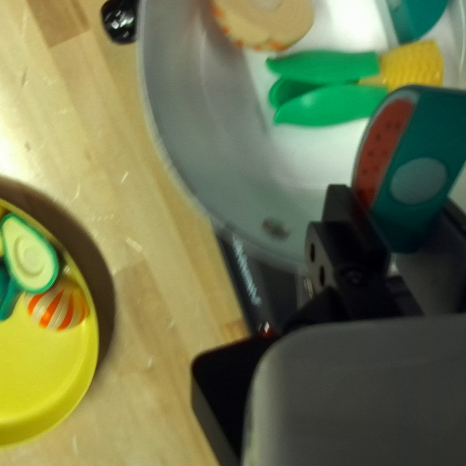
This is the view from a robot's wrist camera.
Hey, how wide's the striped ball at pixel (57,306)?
4.5 cm.

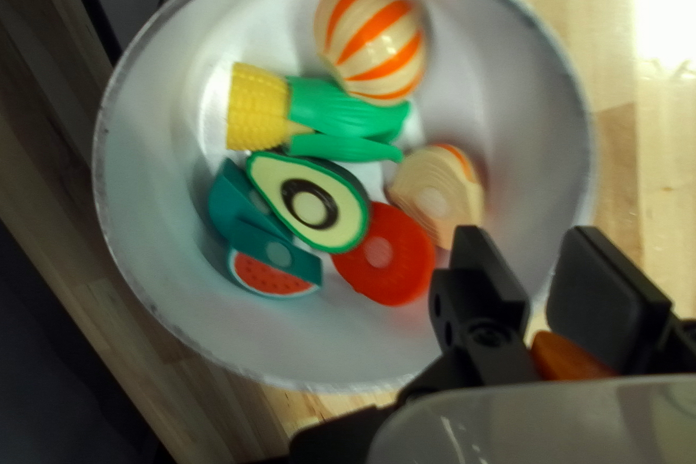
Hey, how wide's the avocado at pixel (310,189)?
3.9 cm.

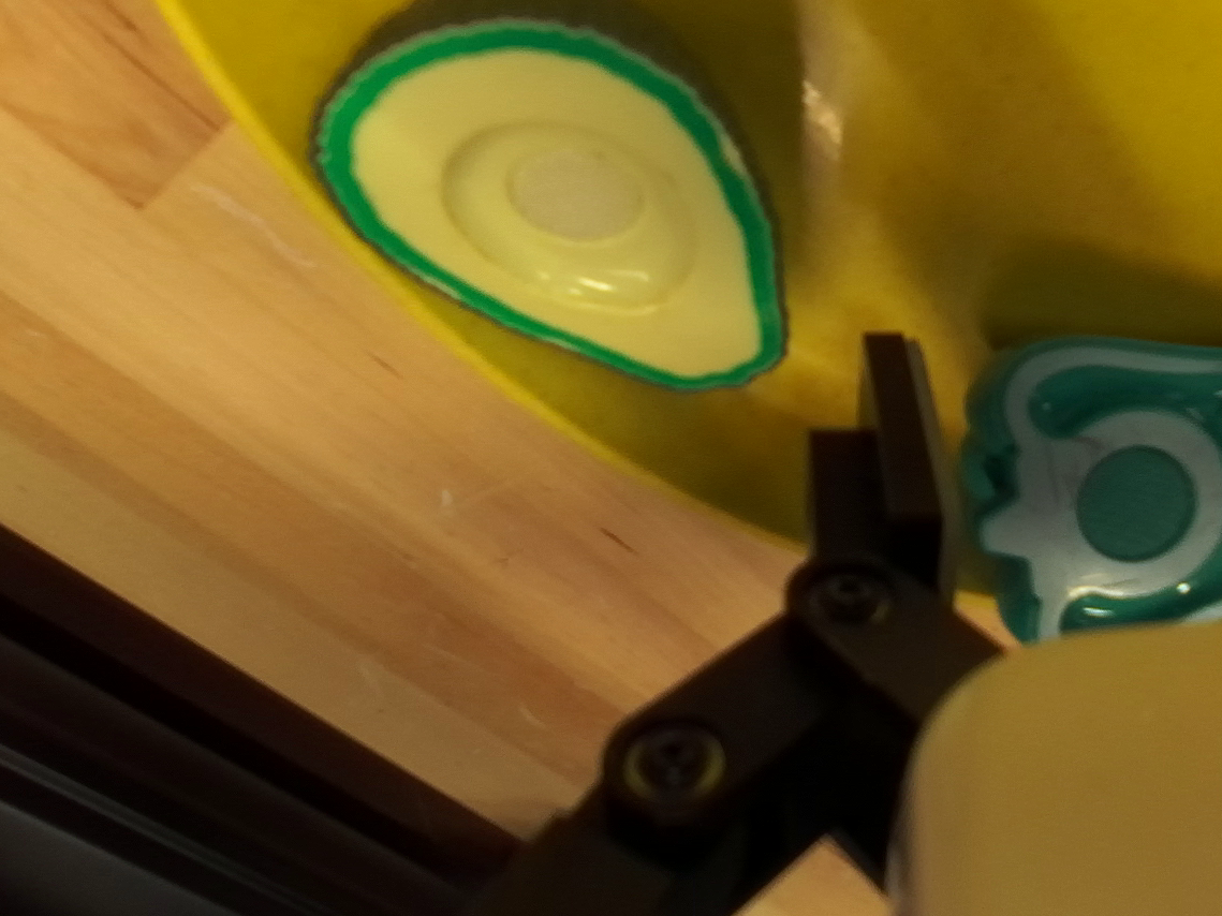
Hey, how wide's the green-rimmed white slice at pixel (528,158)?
5.3 cm.

